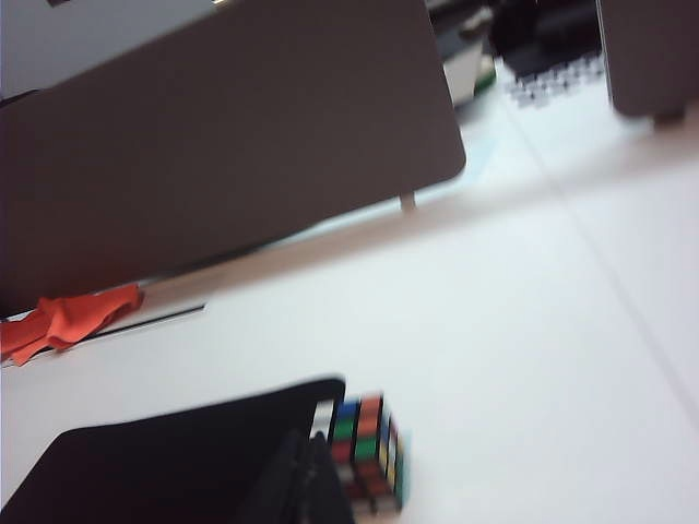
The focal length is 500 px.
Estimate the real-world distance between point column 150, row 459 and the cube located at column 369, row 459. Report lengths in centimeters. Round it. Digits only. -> 27
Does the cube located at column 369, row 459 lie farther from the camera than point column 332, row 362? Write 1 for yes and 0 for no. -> 0
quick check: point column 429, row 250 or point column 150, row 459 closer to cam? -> point column 150, row 459
